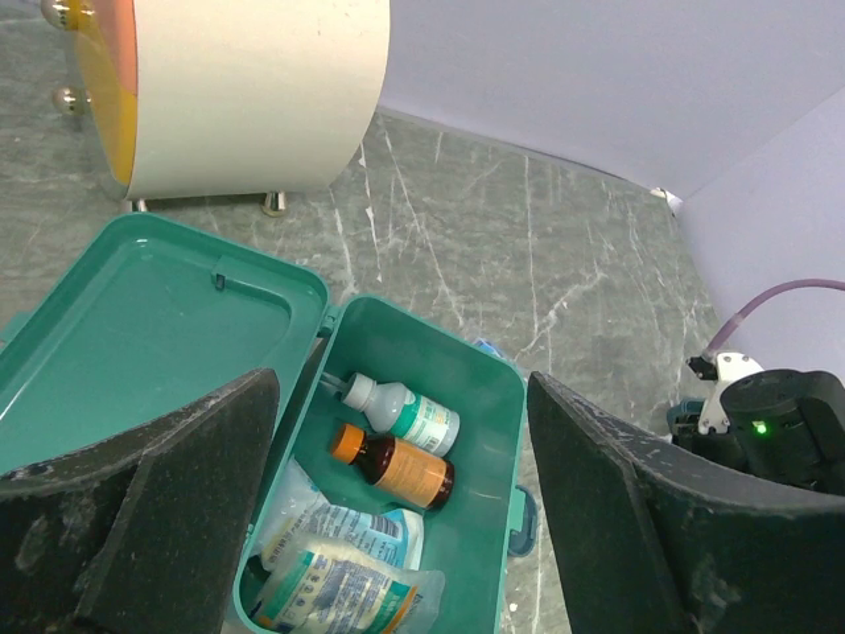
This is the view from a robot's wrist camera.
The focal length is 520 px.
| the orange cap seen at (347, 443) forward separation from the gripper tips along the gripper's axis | 10.4 centimetres |
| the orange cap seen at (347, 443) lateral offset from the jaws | left by 6.0 centimetres |
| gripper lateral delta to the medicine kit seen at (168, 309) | left by 17.2 centimetres |
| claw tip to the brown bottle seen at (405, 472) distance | 27.6 centimetres |
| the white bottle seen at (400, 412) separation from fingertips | 28.5 centimetres |
